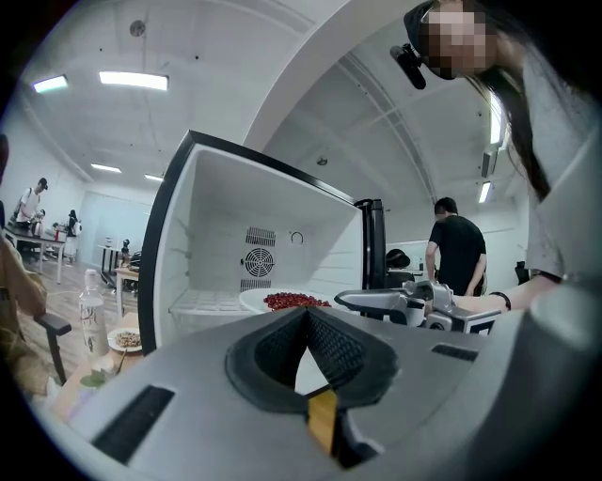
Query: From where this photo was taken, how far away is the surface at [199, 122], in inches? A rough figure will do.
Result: 67 in.
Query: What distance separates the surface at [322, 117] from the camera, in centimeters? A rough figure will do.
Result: 202 cm.
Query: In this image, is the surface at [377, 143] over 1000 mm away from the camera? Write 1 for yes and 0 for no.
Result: 1
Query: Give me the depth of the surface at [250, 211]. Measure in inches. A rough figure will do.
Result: 15 in.
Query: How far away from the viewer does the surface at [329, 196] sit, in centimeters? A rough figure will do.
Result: 29 cm.
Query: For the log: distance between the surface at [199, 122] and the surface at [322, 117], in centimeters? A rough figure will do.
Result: 214 cm.
